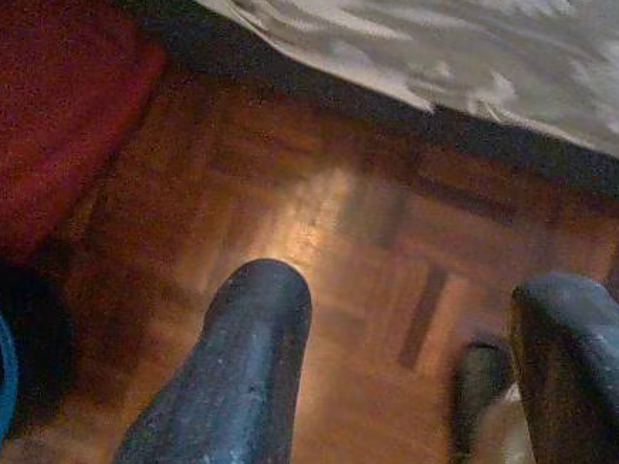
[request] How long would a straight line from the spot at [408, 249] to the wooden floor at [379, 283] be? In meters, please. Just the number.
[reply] 0.052
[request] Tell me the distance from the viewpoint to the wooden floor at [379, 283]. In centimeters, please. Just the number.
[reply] 67.0
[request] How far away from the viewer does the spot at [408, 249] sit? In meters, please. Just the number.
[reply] 0.667
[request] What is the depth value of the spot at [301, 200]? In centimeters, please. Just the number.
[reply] 69.7
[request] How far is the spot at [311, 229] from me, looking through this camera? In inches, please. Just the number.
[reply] 27.2
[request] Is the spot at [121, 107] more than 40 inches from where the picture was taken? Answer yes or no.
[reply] No.
